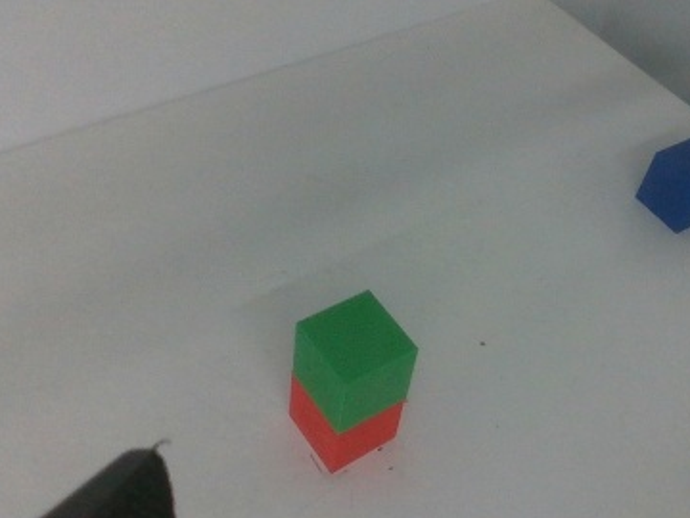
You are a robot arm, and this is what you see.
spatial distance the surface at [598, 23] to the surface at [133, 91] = 609 mm
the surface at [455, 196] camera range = 696 mm
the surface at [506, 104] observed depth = 777 mm
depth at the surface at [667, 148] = 749 mm
